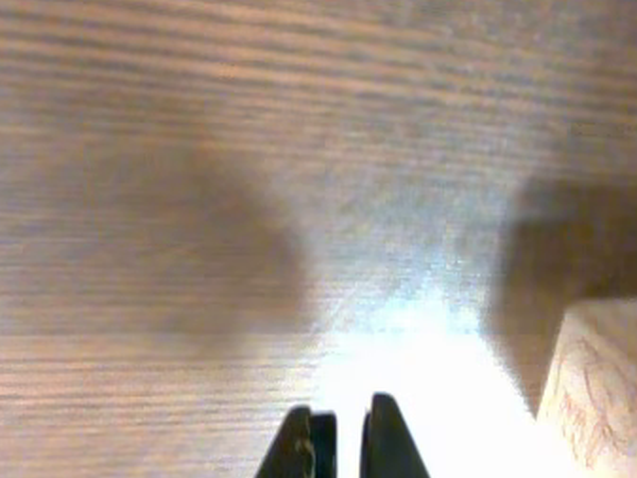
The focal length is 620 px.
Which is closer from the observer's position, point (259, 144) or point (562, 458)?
point (259, 144)

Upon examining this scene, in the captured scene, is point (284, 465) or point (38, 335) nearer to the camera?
point (284, 465)

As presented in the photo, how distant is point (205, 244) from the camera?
0.319 feet

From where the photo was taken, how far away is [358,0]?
0.09 metres

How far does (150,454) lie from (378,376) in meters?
0.04

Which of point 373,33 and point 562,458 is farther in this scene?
point 562,458

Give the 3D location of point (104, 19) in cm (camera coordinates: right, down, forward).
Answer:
(-2.9, -3.0, 8.2)

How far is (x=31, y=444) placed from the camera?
103 mm

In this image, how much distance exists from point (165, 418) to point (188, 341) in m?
0.02

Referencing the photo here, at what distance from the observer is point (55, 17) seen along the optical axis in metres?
0.08

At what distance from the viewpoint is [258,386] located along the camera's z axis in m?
0.11

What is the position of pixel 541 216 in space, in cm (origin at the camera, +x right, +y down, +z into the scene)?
(4.0, -0.4, 11.0)

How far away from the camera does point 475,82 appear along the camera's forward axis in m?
0.10

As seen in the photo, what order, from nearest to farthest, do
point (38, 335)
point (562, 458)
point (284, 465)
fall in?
point (284, 465), point (38, 335), point (562, 458)

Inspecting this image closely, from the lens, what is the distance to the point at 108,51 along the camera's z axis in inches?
3.30

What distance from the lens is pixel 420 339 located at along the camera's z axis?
11.3 cm

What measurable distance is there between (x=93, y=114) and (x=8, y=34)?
0.01m

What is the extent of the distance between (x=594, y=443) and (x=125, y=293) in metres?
0.09

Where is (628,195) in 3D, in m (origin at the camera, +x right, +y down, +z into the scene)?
(0.058, -0.008, 0.113)

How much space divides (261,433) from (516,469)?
0.06 metres

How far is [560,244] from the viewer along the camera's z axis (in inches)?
4.45

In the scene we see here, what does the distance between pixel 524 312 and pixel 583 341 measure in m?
0.01

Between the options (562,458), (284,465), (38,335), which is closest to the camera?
(284,465)
